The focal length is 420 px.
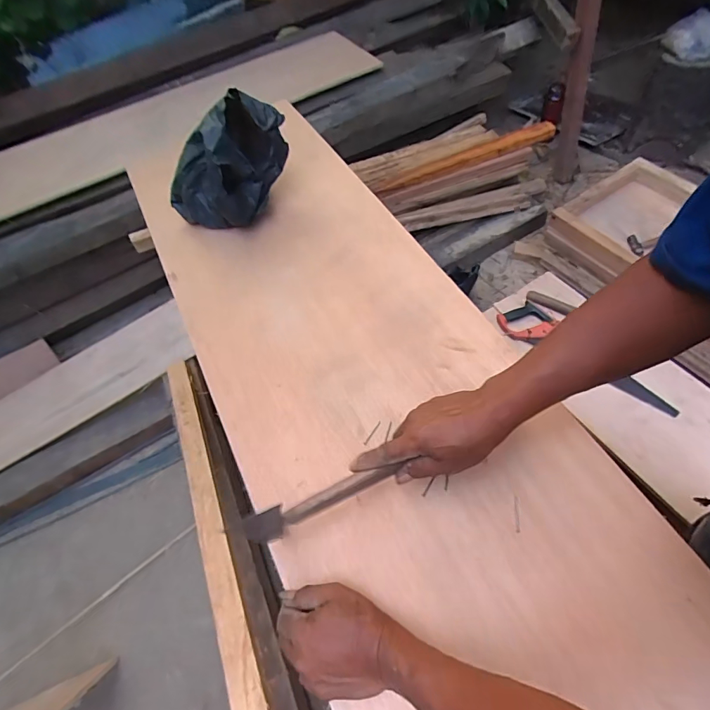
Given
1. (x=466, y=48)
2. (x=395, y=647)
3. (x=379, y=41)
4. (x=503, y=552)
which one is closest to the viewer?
(x=395, y=647)

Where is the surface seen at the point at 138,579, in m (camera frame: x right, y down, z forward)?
(-0.621, 0.646, 1.218)

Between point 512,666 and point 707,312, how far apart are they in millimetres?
375

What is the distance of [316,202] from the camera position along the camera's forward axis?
78.8 centimetres

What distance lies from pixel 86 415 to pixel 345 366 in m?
1.17

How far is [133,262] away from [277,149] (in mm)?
1028

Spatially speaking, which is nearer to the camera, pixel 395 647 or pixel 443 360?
pixel 395 647

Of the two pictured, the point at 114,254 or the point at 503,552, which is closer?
the point at 503,552

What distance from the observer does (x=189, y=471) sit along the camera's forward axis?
41.94 inches

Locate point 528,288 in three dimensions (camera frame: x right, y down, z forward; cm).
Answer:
(52.5, -20.1, 128.3)

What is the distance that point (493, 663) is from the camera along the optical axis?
1.383ft

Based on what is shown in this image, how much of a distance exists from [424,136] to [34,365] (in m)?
1.63

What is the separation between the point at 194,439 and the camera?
1122 millimetres

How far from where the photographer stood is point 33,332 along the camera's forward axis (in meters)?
1.52

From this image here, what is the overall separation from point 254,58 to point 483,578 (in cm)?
202.0

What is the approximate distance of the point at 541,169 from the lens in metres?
1.85

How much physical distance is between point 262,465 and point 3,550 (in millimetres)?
1245

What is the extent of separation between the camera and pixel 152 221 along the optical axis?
81.7 centimetres

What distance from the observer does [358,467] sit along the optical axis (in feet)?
1.55

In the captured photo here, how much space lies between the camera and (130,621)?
115.7cm

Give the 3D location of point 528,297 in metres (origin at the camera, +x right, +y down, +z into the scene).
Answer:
(0.521, -0.172, 1.270)

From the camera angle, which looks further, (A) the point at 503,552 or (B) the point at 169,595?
(B) the point at 169,595

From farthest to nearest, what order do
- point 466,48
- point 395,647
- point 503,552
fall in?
point 466,48 → point 503,552 → point 395,647
